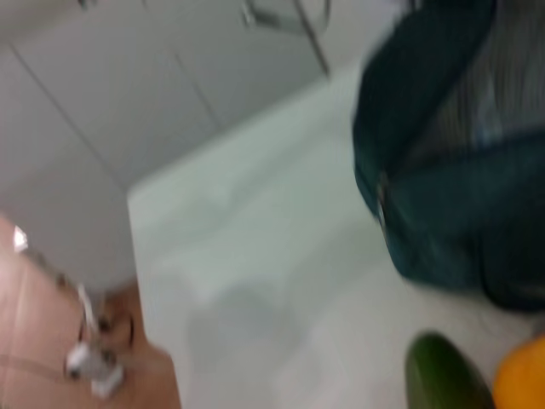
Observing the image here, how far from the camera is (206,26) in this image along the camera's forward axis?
152.4 centimetres

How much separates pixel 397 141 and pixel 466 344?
0.162 metres

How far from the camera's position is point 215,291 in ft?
1.811

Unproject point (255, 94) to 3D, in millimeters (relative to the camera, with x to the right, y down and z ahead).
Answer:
(-74, -364, 1673)

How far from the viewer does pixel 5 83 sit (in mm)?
1492

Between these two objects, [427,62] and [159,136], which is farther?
[159,136]

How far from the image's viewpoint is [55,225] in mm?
1756

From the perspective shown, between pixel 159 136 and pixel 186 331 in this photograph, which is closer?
pixel 186 331

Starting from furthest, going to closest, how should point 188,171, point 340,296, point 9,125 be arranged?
1. point 9,125
2. point 188,171
3. point 340,296

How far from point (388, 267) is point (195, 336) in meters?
0.206

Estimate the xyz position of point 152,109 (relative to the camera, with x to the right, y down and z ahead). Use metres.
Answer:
(-0.397, -0.306, 1.634)

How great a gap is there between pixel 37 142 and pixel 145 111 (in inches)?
13.30

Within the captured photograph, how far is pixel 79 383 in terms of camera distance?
1618 millimetres

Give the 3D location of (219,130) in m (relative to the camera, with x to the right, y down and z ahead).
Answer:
(-0.198, -0.252, 1.719)

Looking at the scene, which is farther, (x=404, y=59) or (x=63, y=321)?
(x=63, y=321)

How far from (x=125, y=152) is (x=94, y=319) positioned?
0.605 meters

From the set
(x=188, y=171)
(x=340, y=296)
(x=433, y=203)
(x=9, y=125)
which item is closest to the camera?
(x=433, y=203)

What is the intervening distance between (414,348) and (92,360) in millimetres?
1415

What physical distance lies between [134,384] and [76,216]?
0.604m

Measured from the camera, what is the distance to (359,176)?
39.4cm

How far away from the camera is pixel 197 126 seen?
1697 mm

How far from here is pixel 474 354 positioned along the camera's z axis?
0.375 m

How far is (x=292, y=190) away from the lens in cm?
62.3
